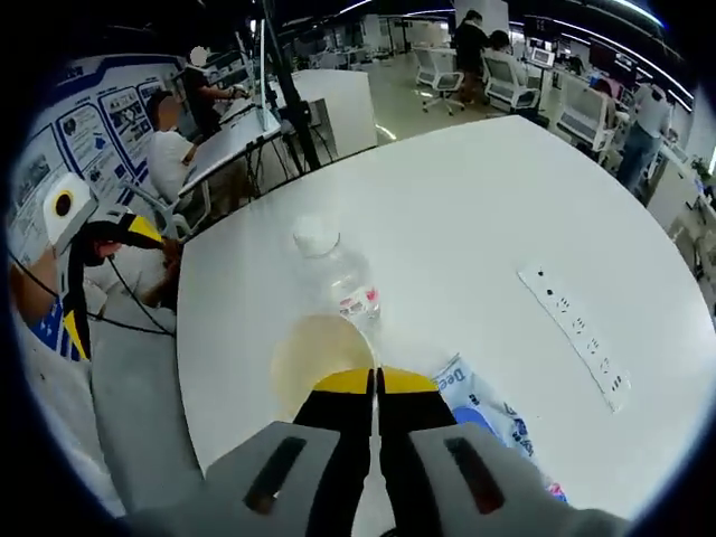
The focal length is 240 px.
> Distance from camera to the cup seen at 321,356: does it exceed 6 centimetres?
Yes
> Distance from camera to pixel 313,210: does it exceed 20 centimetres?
Yes
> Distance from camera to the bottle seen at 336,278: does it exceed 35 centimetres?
No
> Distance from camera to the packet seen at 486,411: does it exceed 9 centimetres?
Yes
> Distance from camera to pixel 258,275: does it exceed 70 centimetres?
No
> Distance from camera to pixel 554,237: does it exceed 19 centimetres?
Yes
